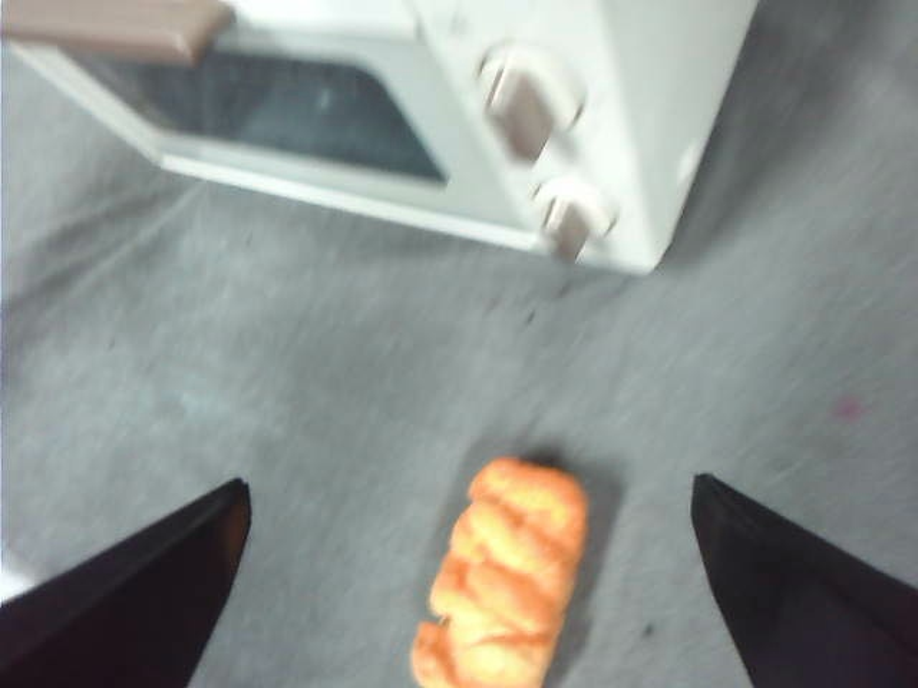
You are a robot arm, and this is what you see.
Distance from the jaw tips to the golden-orange bread at pixel column 502, row 588 along the approach axis? Tell me briefly.
Answer:
The golden-orange bread at pixel column 502, row 588: 112 mm.
Give the horizontal offset in the image from the fingertips to the golden-orange bread at pixel column 502, row 588. Tell me briefly.
Answer:
Something like 13 mm right.
Robot, how far up or down in your own frame do you need to shift to line up with the golden-orange bread at pixel column 502, row 588? Tell me briefly.
Answer:
Approximately 123 mm down.
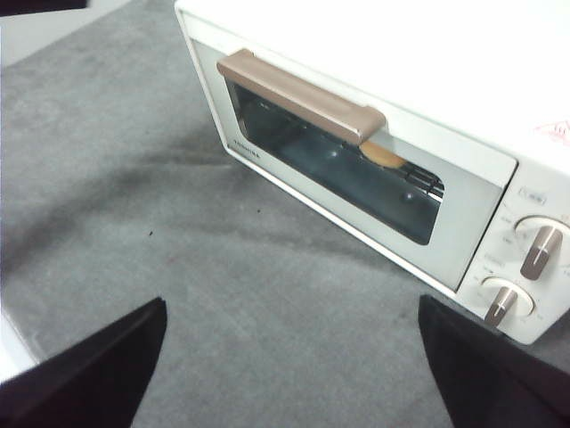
Distance from the jaw tips to the handle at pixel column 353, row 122 along the approach axis? Tell me briefly.
Answer:
The handle: 145 mm.
Give the horizontal offset in the image from the fingertips to the handle. Tell me briefly.
Answer:
Something like 37 mm right.
Robot, how far up or down in your own frame do you need to shift to line up with the handle? Tell me briefly.
Answer:
Approximately 35 mm up.
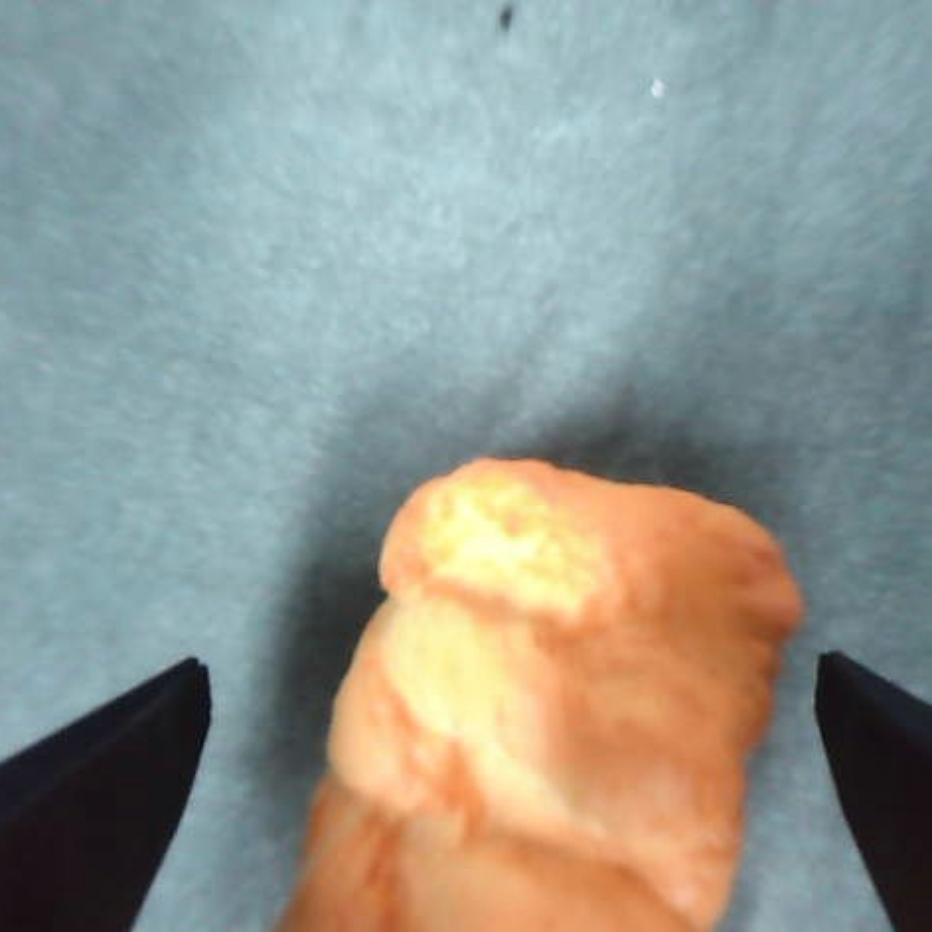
Give the horizontal offset in the image from the fingertips to the golden-orange bread. Tell me briefly.
Answer:
Something like 4 mm right.
